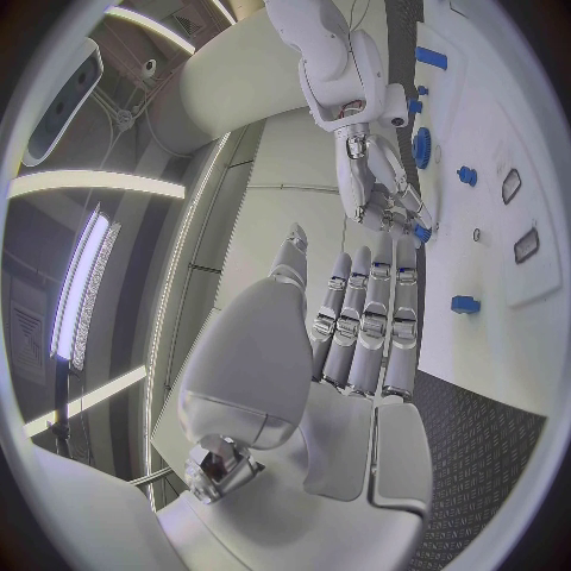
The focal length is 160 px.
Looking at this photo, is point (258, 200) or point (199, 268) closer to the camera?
point (258, 200)

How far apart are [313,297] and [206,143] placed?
6.988 feet

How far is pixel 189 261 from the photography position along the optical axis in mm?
1918

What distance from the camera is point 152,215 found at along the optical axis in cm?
159.6

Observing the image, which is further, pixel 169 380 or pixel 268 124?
pixel 169 380

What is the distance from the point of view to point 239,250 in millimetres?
1240

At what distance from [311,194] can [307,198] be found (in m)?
0.035

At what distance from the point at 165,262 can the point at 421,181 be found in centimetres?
217.1

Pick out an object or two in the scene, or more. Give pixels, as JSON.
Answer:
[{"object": "palm", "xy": [345, 357]}]

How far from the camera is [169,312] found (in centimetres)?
173.4

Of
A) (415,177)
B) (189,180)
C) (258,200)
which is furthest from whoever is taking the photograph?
(189,180)

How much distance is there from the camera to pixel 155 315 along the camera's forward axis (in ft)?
4.929

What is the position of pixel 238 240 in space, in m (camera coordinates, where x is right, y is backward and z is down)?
(-0.408, -1.260, -0.309)

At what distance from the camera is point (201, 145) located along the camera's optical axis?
1.683m

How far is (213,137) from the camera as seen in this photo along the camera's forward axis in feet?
5.186

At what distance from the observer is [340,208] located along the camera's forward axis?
1010 mm

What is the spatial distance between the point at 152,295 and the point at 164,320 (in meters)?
0.293

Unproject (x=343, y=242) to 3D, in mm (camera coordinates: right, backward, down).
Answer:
(347, -977, -235)
